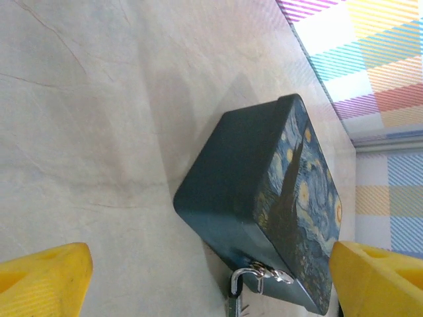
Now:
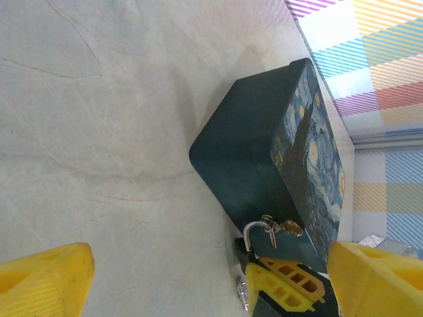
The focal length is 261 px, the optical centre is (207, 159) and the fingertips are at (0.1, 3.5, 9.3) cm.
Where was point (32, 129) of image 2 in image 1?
[14, 138]
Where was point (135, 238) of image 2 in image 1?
[123, 245]
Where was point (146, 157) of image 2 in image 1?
[134, 164]
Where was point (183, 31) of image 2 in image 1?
[172, 38]
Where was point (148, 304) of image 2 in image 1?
[137, 313]
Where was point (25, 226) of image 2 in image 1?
[6, 235]
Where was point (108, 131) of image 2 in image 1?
[94, 139]
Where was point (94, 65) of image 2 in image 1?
[79, 74]
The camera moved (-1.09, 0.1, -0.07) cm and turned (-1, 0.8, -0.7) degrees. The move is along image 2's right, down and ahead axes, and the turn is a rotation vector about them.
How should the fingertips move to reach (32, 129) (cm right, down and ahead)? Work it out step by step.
Match in image 1: (14, 138)
Lens distortion: small
With the camera's turn undone = (14, 138) rotated by (1, -0.8, 0.7) degrees = (8, 131)
Parallax in x = 8 - 32 = -24 px
Pixels from centre = 8 - 207 = -199 px
Depth = (focal length * move right - pixels from centre * move ahead) / parallax = (261 * (-1.09) - (-199) * (-0.07)) / (-24) = (-284.49 - 13.93) / (-24) = -298.42 / (-24) = 12.4 cm
Right of the camera: about -8.5 cm
Down from the camera: about -1.4 cm
Offset = (right, down, depth) - fingertips = (-8.5, -1.4, 12.4) - (0.1, 3.5, 9.3) = (-8.6, -4.9, 3.1) cm
Would the fingertips close on that exact spot? no
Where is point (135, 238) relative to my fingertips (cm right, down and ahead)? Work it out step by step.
Match in image 1: (123, 245)
Lens distortion: small
With the camera's turn undone = (123, 245) rotated by (1, -0.8, 0.7) degrees = (118, 239)
Parallax in x = 118 - 135 = -17 px
Pixels from centre = 118 - 207 = -89 px
Depth = (focal length * move right - pixels from centre * move ahead) / parallax = (261 * (-1.09) - (-89) * (-0.07)) / (-17) = (-284.49 - 6.23) / (-17) = -290.72 / (-17) = 17.1 cm
Right of the camera = (x - centre x) * depth / focal length = (135 - 207) * 17.1 / 261 = -4.7 cm
Down from the camera = (y - centre y) * depth / focal length = (238 - 159) * 17.1 / 261 = 5.2 cm
Offset = (right, down, depth) - fingertips = (-4.7, 5.2, 17.1) - (0.1, 3.5, 9.3) = (-4.8, 1.7, 7.8) cm
Would the fingertips close on that exact spot? no
